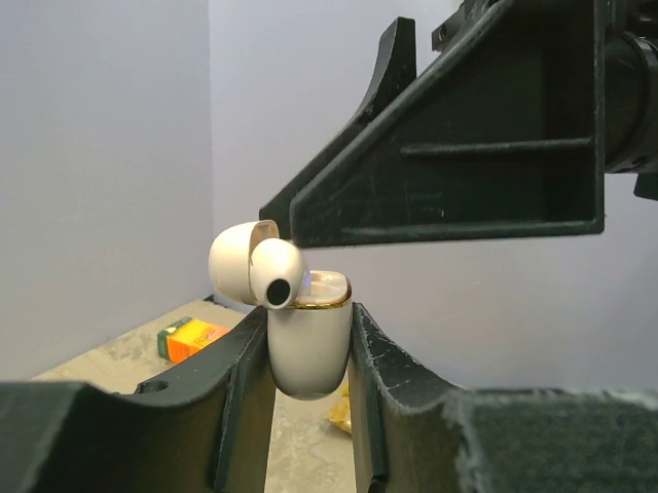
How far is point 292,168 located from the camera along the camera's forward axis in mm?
778

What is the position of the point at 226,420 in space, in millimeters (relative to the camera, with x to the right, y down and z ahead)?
(-19, 29, 69)

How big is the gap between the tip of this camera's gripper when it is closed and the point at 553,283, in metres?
0.588

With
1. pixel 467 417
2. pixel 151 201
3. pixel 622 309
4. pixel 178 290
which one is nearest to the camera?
pixel 467 417

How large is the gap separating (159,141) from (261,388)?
0.740 metres

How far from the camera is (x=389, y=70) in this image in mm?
181

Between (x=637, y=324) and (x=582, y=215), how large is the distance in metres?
0.621

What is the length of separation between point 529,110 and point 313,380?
98 millimetres

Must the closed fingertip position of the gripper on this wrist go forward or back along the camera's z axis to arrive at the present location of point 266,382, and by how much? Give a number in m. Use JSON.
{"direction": "back", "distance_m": 0.040}

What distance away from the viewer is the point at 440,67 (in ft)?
0.341

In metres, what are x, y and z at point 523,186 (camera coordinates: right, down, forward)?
(0.055, -0.018, 0.115)

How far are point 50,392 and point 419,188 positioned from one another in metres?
0.093

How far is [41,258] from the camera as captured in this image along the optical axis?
1.927 ft

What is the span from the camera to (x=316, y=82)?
0.713m

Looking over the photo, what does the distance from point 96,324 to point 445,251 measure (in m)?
0.616

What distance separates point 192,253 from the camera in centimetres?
86.4

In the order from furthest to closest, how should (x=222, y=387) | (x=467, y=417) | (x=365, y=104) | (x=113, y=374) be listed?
(x=113, y=374) > (x=365, y=104) > (x=222, y=387) > (x=467, y=417)

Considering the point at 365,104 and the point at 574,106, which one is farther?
the point at 365,104

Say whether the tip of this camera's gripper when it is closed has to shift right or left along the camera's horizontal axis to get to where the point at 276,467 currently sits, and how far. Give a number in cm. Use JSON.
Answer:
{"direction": "left", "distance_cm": 6.5}

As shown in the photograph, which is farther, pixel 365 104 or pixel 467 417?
pixel 365 104

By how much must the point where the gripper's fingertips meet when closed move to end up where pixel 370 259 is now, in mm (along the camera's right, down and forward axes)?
(74, -7, 603)

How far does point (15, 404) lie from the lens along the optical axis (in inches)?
1.28

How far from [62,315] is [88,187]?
20.9 centimetres

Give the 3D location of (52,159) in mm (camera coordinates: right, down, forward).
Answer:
(-410, -131, 575)

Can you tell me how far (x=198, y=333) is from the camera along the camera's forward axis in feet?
2.216

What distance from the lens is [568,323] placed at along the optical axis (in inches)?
24.61

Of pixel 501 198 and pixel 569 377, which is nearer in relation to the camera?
pixel 501 198
